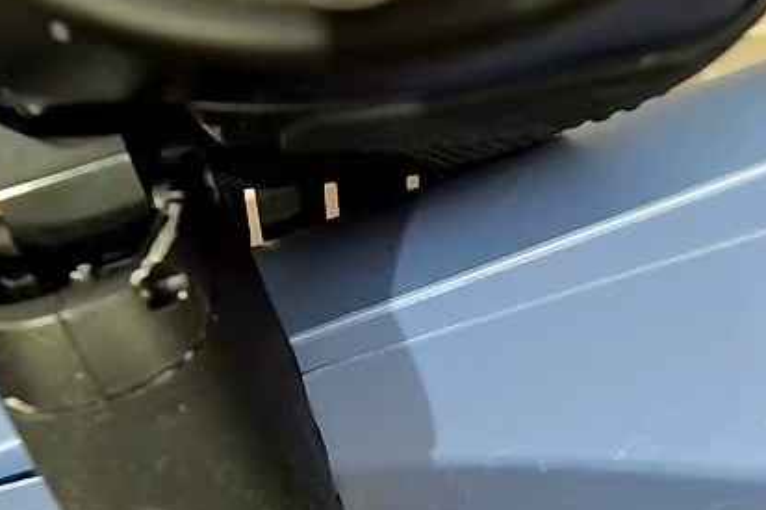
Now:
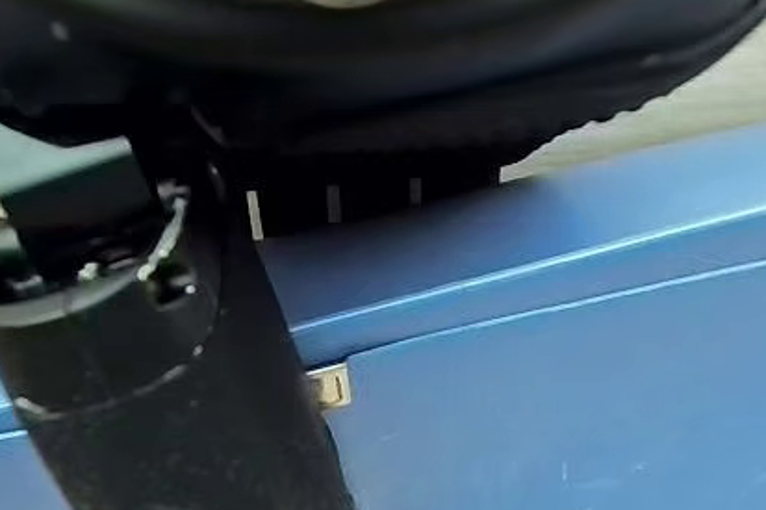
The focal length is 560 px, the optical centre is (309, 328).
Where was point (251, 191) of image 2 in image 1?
on the gripper
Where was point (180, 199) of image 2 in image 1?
on the gripper
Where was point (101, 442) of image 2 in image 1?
on the gripper
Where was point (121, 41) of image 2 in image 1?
on the gripper
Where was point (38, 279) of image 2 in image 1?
on the gripper
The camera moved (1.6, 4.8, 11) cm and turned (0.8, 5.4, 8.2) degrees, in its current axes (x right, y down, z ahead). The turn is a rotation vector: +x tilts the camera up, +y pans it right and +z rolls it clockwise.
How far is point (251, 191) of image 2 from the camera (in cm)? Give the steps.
In image 1: it moves with the camera, so can't triangulate
Estimated depth ≈ 8.3 cm
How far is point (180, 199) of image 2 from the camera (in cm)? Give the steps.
In image 1: it moves with the camera, so can't triangulate
Estimated depth ≈ 5.7 cm
